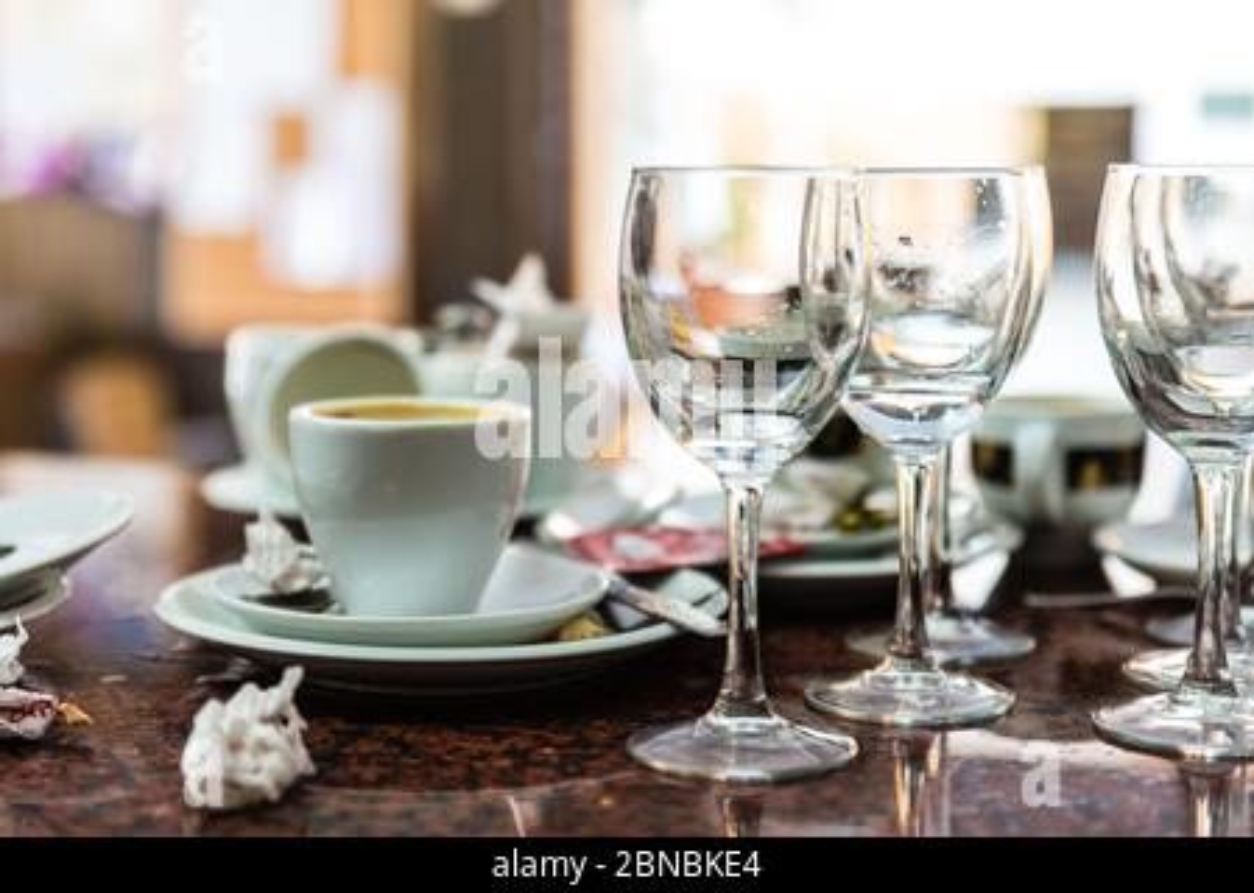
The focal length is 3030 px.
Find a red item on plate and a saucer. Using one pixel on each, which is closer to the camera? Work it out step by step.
Red item on plate: at (666, 548), depth ~ 98.2 cm
Saucer: at (428, 662), depth ~ 82.6 cm
Comparison: 82.6 < 98.2
Closer: saucer
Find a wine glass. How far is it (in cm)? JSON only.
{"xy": [744, 397], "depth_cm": 78.9}
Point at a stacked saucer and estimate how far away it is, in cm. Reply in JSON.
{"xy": [437, 651], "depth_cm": 83.1}
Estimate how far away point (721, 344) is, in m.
0.784
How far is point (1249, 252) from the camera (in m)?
0.801
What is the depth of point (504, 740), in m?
0.816
